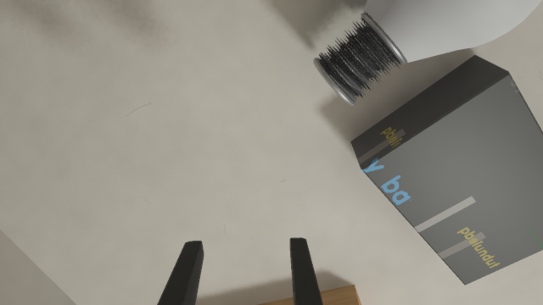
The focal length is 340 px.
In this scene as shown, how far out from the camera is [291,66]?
0.533ft

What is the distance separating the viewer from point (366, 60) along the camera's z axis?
4.92 inches

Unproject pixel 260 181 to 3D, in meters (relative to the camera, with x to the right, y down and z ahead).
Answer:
(-0.006, 0.017, 0.196)

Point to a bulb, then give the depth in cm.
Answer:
(413, 36), 11.4 cm

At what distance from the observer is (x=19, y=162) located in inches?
7.64

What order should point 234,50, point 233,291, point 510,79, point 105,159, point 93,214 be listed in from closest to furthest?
point 510,79, point 234,50, point 105,159, point 93,214, point 233,291

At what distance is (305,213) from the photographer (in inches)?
8.14

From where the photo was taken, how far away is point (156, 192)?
0.663 feet

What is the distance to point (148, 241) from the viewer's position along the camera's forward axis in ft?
0.729

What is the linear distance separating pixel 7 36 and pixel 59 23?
28 millimetres

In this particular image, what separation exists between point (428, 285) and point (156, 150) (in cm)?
20.2

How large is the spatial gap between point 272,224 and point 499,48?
150mm

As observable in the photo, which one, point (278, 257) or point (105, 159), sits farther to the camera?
point (278, 257)

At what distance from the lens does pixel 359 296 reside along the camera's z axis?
0.243m

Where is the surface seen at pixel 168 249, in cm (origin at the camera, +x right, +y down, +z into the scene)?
(-6.8, 6.5, 22.5)

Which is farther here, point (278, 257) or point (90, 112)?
point (278, 257)

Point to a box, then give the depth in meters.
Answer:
[463, 169], 0.155 meters

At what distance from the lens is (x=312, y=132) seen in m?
0.179

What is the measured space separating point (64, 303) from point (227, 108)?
1820 mm
